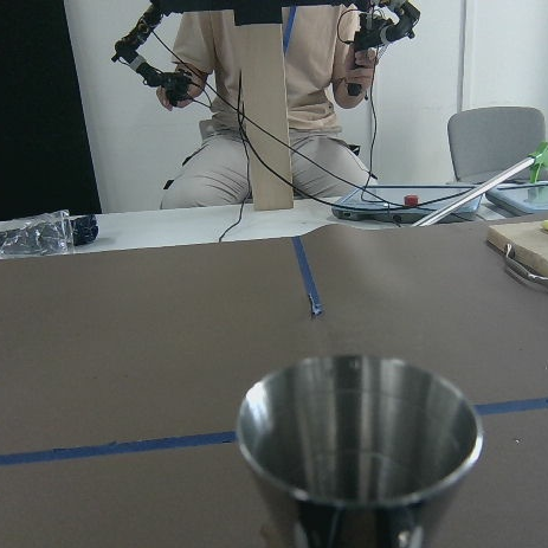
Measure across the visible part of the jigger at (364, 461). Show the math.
Physical size ≈ 8.2 cm
Edge pixels: (247, 461), (475, 461)
Size in pixels = 475 - 247 = 228 px
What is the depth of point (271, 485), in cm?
18.7
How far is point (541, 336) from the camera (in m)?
0.41
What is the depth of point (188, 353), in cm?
41.2
